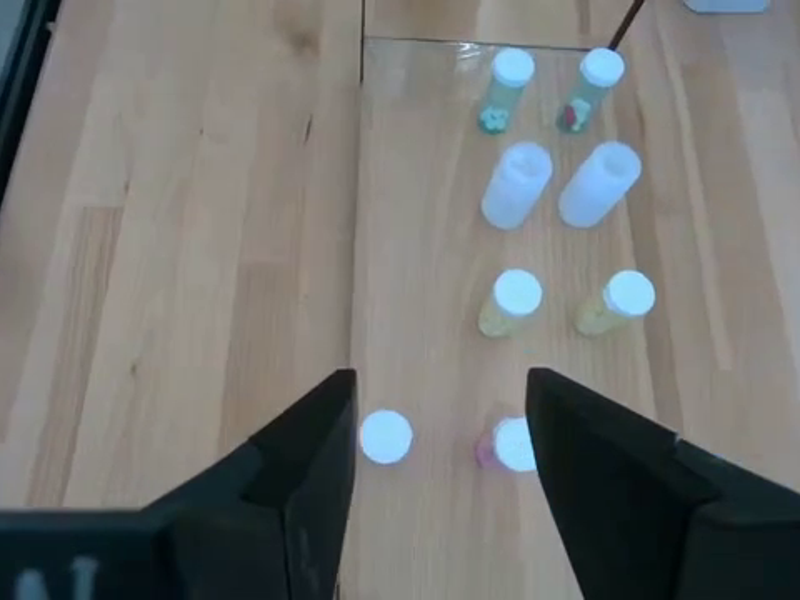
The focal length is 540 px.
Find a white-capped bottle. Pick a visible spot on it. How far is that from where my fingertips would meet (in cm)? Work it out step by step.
Where the fingertips would meet: at (442, 389), depth ~ 10.9 cm
White-capped bottle: at (385, 437), depth ~ 27.1 cm
Forward = object depth - fingertip depth = 27.1 - 10.9 = 16.2 cm
Right of the fingertips ~ -1.3 cm
Down from the fingertips ~ 5.2 cm
Distance = sqrt(forward**2 + right**2 + down**2) = sqrt(16.2**2 + (-1.3)**2 + 5.2**2) = 17.1 cm
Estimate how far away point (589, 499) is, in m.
0.08
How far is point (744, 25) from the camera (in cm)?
51.6
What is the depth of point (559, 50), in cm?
43.8
